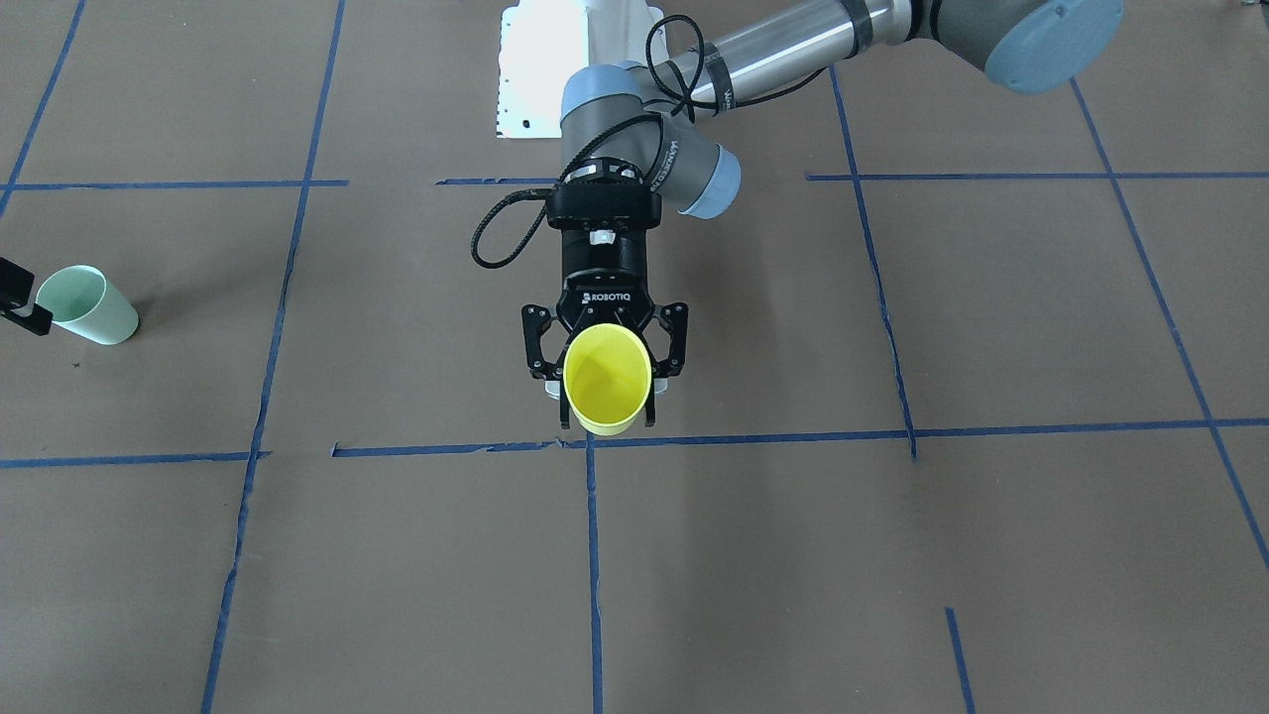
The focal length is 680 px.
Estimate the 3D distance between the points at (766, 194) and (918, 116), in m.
0.29
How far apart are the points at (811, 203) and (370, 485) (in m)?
0.71
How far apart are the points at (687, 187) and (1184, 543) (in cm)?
72.9
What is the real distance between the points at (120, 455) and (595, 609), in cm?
58.9
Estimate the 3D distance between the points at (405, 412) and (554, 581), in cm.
27.7
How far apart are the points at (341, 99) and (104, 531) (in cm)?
66.0
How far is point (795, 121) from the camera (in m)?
1.06
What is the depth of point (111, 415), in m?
0.82
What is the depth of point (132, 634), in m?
0.73
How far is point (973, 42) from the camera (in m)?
0.71
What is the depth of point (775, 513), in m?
0.81
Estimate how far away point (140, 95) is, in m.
1.02
